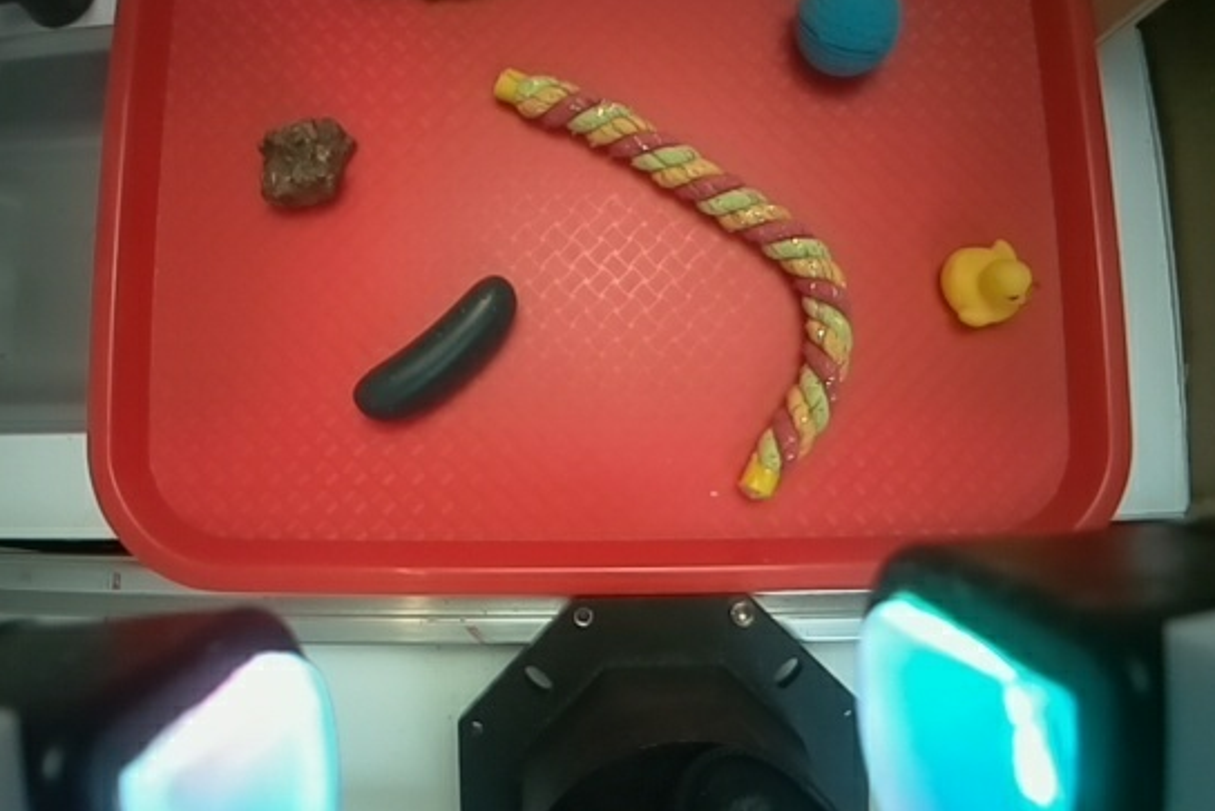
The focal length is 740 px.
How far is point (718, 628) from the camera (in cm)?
26.8
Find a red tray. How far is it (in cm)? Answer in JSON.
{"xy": [595, 519], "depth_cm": 28.4}
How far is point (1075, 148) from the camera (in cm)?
29.3
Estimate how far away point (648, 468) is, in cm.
28.5
